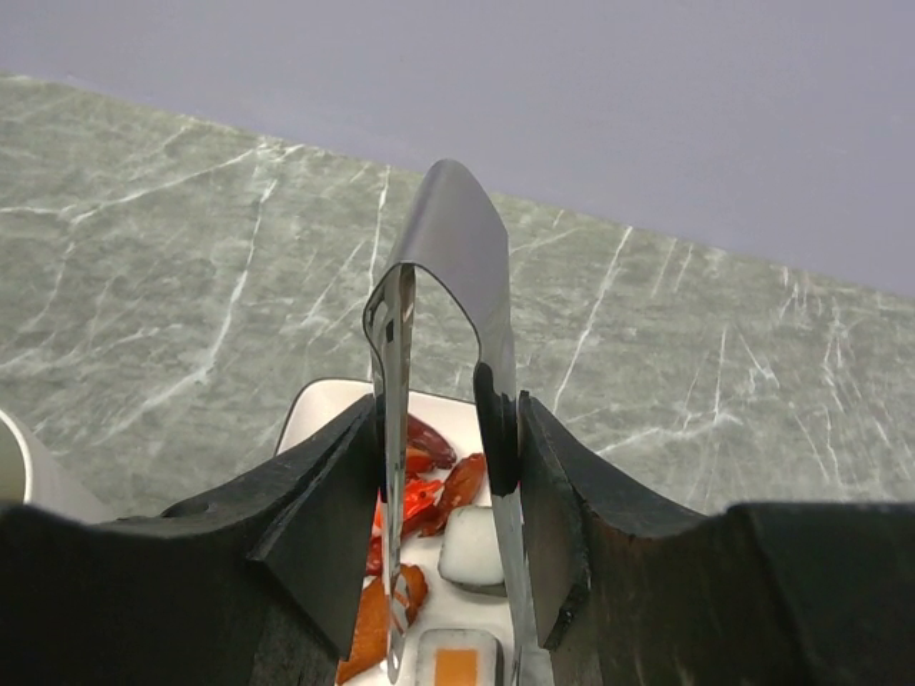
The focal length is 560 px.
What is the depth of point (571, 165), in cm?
51.6
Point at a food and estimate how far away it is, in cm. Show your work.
Location: (468, 558)
Opposite edges: (471, 506), (471, 590)
Apparent size = 590 − 506 = 84 px
Physical size ≈ 4.4 cm
Distance = focal length × physical size ÷ apparent size = 560 × 4.4 ÷ 84 = 29.3 cm
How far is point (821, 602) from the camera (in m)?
0.03
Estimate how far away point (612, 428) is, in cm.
41.3
